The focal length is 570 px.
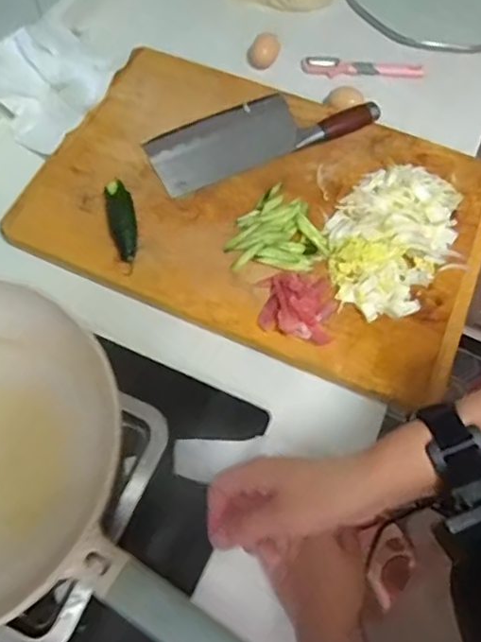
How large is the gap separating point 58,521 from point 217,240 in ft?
1.195

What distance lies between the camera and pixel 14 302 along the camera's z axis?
549 millimetres

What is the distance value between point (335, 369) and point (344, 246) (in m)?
0.150

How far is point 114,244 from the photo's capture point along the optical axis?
27.22 inches

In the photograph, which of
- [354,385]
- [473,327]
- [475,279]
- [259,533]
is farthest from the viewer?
[473,327]

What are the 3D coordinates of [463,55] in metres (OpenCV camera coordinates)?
(0.339, -0.404, 0.867)

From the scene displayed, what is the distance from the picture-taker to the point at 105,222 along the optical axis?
70.4 cm

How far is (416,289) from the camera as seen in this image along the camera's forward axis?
0.675 meters

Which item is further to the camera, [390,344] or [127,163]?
[127,163]

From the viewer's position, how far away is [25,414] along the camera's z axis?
0.557 metres

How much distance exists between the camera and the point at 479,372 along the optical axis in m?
1.487

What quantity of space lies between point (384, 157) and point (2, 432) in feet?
1.879

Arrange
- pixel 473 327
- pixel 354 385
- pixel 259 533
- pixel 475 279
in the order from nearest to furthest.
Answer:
1. pixel 259 533
2. pixel 354 385
3. pixel 475 279
4. pixel 473 327

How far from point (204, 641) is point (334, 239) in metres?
0.460

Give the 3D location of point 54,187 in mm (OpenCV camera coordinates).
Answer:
(-240, -172, 727)

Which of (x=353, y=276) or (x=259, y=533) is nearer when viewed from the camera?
(x=259, y=533)

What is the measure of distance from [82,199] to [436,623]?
23.89 inches

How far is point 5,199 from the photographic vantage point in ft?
2.670

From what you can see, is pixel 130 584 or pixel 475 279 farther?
pixel 475 279

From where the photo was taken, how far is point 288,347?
639 millimetres

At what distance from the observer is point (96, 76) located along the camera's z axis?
0.793 meters

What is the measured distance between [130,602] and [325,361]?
32.8 centimetres

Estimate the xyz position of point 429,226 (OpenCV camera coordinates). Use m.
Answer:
(0.229, -0.115, 0.692)
